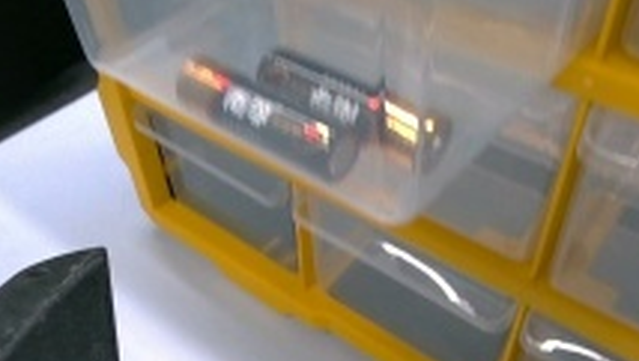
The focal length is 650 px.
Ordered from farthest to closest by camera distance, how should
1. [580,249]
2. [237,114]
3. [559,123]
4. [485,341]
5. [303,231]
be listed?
1. [303,231]
2. [485,341]
3. [580,249]
4. [559,123]
5. [237,114]

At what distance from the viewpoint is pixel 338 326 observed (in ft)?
1.16

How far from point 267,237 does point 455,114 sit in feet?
0.82

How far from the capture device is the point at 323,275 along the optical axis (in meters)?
0.35

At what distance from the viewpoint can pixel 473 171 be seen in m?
0.24

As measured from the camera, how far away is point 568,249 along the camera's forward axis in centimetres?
22.7

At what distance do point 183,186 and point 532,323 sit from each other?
23.8cm

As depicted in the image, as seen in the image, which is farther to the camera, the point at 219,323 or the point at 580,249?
the point at 219,323

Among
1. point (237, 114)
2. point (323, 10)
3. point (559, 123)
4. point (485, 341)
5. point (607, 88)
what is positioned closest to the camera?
point (323, 10)

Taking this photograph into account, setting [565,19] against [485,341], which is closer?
[565,19]

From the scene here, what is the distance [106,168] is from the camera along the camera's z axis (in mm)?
494

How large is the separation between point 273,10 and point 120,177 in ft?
1.26

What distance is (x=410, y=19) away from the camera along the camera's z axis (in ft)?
0.35

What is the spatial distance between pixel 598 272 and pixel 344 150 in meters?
0.13

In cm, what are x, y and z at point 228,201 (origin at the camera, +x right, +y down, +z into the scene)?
(-5.3, 1.3, 38.3)

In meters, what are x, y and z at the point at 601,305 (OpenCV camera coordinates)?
(0.103, 0.046, 0.230)

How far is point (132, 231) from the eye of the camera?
17.47 inches

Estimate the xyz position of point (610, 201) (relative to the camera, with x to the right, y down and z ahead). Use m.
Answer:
(0.094, 0.007, 0.207)

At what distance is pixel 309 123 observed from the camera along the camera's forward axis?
0.14 m

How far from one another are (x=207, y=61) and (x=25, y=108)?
1.51 meters

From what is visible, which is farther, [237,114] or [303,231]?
[303,231]

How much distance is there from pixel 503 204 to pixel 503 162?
0.02m

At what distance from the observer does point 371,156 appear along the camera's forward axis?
13.3 cm
